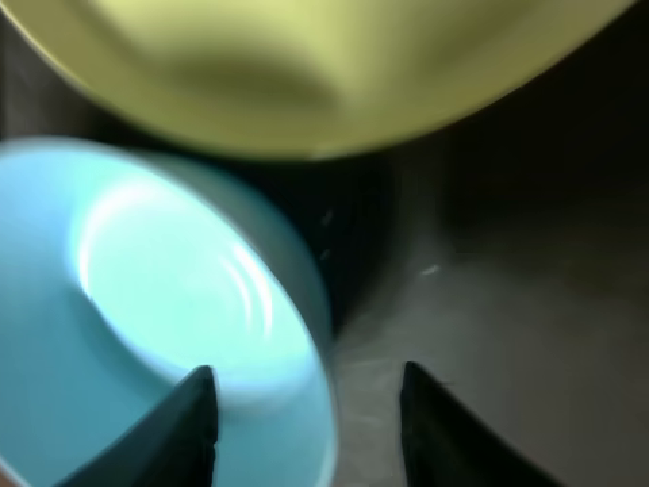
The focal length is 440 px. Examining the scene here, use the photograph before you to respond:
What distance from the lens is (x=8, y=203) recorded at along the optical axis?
0.387 ft

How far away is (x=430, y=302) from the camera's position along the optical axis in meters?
0.132

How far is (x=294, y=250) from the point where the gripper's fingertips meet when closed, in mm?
46

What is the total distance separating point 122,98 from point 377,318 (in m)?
0.097

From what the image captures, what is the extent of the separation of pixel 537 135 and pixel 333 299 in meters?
0.072

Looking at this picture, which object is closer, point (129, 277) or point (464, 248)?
point (464, 248)

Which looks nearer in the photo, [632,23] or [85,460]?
[632,23]

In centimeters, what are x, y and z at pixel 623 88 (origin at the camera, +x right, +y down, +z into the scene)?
(6.9, -3.6, 10.4)

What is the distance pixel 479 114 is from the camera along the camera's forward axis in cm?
11.2

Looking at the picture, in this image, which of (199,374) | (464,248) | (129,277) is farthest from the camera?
(129,277)

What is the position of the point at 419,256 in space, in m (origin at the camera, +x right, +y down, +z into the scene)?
(0.027, 0.004, 0.128)

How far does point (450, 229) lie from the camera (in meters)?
0.123

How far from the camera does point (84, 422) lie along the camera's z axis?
5.91 inches

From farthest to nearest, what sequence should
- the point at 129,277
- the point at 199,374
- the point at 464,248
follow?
the point at 129,277 → the point at 464,248 → the point at 199,374

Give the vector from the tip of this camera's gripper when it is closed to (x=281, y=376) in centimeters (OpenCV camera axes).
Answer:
(-0.9, 1.0, 5.2)

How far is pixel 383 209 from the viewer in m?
0.125

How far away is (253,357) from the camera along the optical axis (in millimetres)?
146

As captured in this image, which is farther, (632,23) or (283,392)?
(283,392)

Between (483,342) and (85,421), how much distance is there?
13.7cm

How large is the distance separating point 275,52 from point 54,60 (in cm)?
5.8

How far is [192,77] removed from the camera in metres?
0.119

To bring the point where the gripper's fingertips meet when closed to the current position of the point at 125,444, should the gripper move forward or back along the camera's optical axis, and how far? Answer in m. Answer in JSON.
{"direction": "back", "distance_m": 0.034}

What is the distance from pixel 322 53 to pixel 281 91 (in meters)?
0.014

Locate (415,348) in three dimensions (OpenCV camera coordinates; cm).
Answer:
(2.8, 3.3, 13.8)

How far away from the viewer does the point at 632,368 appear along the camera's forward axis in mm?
125

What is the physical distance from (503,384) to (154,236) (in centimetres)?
11.8

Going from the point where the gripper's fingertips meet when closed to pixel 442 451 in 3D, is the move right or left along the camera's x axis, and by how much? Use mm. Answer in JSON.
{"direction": "right", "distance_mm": 24}
